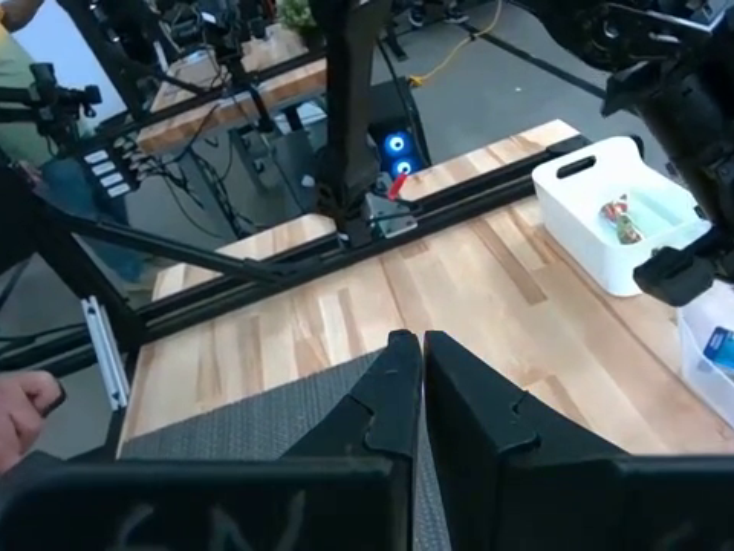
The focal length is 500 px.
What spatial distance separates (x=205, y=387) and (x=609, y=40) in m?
0.562

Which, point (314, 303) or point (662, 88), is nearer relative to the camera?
point (662, 88)

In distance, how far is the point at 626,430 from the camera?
42.8 centimetres

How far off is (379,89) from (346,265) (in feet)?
5.835

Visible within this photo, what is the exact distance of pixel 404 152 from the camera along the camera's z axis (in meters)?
2.104

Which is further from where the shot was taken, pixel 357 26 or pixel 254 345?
pixel 254 345

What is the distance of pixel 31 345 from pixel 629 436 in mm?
846

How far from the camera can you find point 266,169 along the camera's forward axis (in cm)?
304.7

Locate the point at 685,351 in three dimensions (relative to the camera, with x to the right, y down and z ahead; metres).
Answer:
(0.281, 0.066, 0.427)

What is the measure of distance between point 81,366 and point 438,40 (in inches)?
167.05

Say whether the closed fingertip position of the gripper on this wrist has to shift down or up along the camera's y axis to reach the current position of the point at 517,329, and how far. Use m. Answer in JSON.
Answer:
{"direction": "down", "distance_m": 0.042}

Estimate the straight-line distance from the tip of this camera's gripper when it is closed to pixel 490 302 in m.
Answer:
0.503

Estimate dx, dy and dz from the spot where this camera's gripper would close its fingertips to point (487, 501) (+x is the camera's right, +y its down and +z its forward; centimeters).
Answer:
(0.2, 1.2, -4.3)

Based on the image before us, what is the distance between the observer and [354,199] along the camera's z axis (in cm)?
67.9

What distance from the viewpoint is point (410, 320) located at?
24.13 inches

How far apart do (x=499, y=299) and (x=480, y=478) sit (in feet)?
1.786

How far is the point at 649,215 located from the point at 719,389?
0.923 feet

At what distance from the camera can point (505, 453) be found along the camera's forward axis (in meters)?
0.060

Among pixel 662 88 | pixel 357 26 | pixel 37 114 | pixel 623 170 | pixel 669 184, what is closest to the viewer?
pixel 662 88

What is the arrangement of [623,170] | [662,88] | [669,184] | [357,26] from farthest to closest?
[623,170] → [669,184] → [357,26] → [662,88]

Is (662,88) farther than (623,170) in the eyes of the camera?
No

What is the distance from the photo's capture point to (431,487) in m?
0.444

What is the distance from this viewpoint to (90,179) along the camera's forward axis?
1.692m

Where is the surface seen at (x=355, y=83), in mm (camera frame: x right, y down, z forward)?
(-12, -204, 528)

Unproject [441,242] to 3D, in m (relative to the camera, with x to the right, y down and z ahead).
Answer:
(0.106, -0.047, 0.709)

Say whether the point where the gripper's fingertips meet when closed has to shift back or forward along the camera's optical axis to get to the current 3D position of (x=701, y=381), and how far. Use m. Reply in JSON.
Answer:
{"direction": "forward", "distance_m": 0.304}

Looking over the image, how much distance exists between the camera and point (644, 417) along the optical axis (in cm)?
43.2
